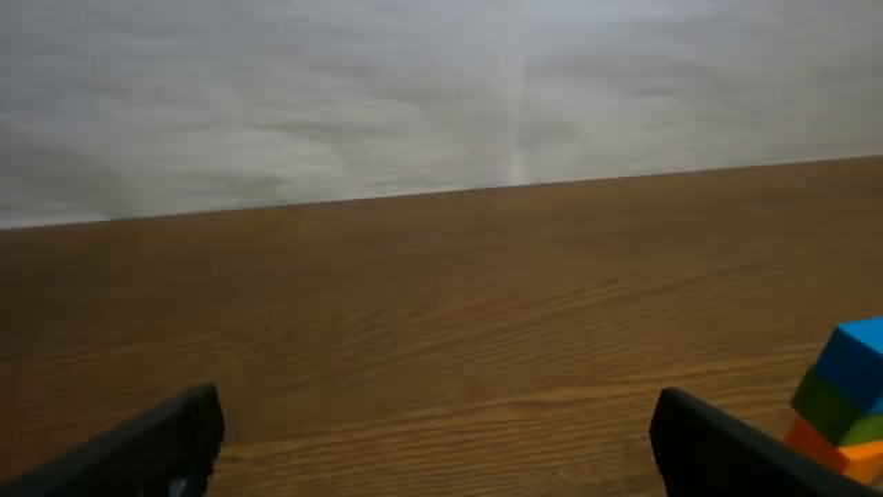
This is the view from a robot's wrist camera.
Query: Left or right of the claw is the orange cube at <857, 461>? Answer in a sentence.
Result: The orange cube at <857, 461> lies to the gripper's right.
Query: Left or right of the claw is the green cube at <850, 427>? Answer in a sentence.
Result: The green cube at <850, 427> lies to the gripper's right.
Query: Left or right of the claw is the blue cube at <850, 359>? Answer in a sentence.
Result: The blue cube at <850, 359> lies to the gripper's right.
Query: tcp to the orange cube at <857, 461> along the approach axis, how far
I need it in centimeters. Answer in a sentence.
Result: For the fingertips to be even with the orange cube at <857, 461>, the arm must advance 8 cm.
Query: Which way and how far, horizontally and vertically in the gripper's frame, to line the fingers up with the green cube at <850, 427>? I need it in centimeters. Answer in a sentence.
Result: The alignment correction needed for the green cube at <850, 427> in the gripper frame is 19 cm right and 9 cm down.
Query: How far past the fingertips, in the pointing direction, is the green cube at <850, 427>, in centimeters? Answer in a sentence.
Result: Moving straight along its axis, the tool tip reaches the level of the green cube at <850, 427> after 8 cm.
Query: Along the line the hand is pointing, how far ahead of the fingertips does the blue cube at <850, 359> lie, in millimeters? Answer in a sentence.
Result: The fingertips would come level with the blue cube at <850, 359> after a forward move of 96 mm.
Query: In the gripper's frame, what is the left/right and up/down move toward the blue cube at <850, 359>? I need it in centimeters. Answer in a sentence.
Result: The alignment correction needed for the blue cube at <850, 359> in the gripper frame is 19 cm right and 6 cm down.
